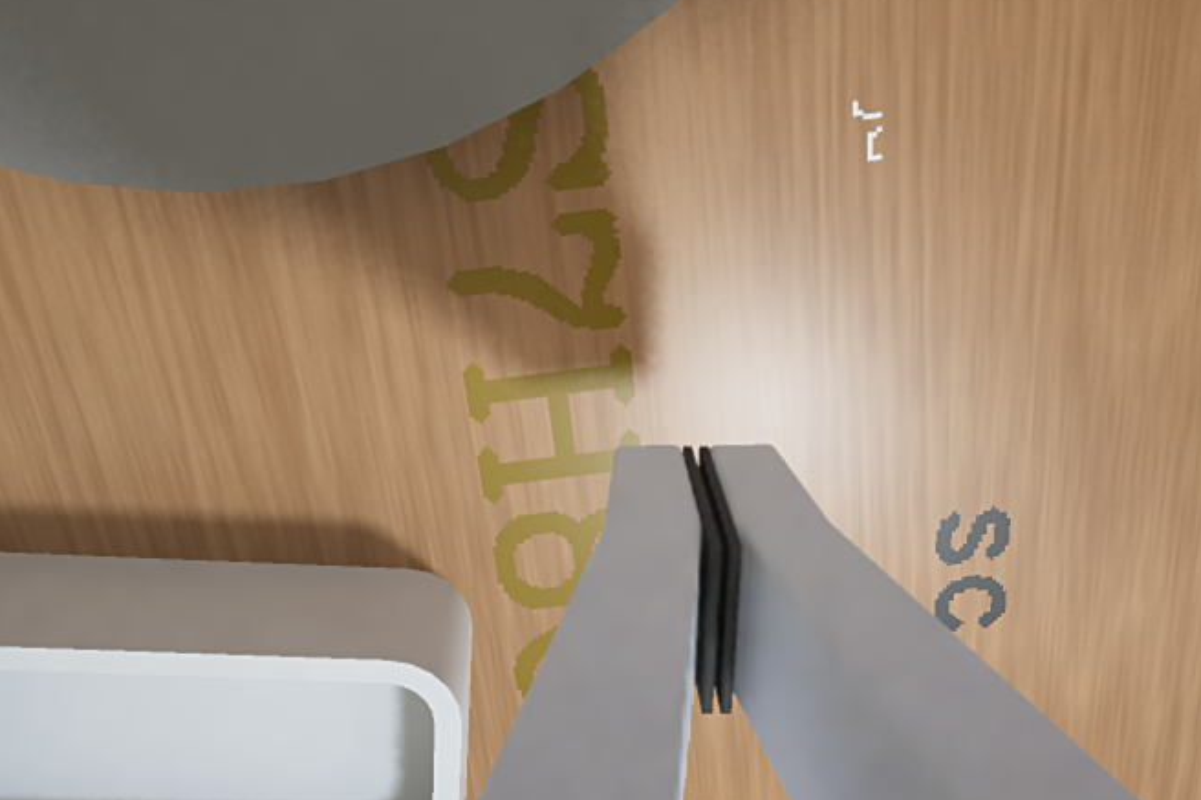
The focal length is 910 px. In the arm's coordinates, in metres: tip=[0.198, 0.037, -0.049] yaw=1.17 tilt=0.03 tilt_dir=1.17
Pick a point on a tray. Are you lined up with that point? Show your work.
Tray: at (183, 733)
Spot straight below the gripper: (657, 409)
Offset right in the picture ≈ -0.085 m
Offset up in the picture ≈ -0.061 m
Picture right, in the arm's axes = (cos(yaw), sin(yaw)) = (cos(1.17), sin(1.17)) = (0.390, 0.921)
Picture up, in the arm's axes = (-sin(yaw), cos(yaw)) = (-0.921, 0.390)
Move = offset right × picture right + offset up × picture up = -0.085 × (0.390, 0.921) + (-0.061) × (-0.921, 0.390) = (0.023, -0.102) m
New position = tip + move = (0.198, 0.037) + (0.023, -0.102) = (0.221, -0.065) m
Distance to move = √(0.023² + (-0.102)²) = 0.105 m
Lined up (within 0.02 m)? 0.105 ≥ 0.02, so no
